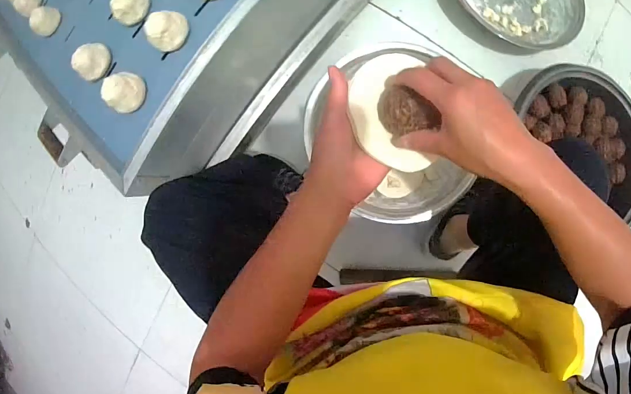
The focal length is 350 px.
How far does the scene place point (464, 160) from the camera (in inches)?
10.60

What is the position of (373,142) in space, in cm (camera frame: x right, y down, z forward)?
(5.7, -5.3, 34.0)

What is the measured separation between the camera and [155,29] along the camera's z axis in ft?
1.489

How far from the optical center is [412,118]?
30.6 cm

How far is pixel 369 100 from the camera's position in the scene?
33.8 cm

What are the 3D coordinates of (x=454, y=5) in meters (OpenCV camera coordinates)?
(0.342, -0.499, 0.761)

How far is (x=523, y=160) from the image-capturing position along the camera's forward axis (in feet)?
0.814

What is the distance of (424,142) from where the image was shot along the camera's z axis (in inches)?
11.62

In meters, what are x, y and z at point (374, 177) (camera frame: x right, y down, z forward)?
(0.058, -0.020, 0.346)

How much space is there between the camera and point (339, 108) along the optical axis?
0.308 m

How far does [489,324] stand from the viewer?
0.364 meters

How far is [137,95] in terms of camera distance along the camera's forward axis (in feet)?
1.619
